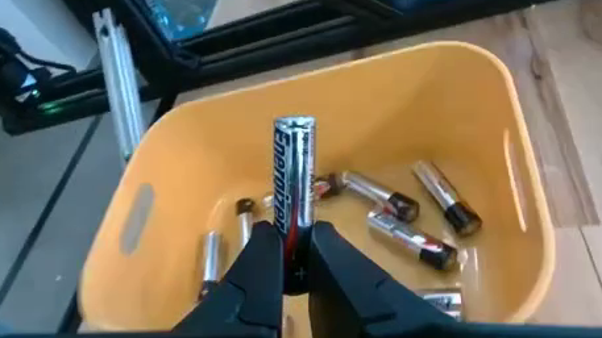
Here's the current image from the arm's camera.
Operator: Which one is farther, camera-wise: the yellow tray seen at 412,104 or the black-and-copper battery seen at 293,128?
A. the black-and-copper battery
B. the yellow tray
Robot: B
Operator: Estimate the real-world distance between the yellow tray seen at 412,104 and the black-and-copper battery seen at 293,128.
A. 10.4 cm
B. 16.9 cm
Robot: B
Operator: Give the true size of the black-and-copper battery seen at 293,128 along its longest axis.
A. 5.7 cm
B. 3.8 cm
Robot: B
